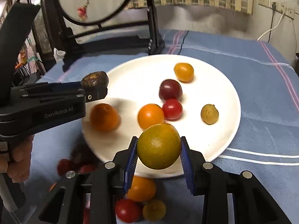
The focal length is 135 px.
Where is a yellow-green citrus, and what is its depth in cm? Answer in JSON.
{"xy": [158, 146], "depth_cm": 9.7}
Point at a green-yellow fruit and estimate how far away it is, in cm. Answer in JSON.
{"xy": [154, 209], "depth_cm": 10.8}
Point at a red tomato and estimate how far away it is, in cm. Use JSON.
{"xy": [127, 210], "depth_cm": 10.5}
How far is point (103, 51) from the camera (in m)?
0.434
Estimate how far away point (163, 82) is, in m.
0.214
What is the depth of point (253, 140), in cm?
16.6
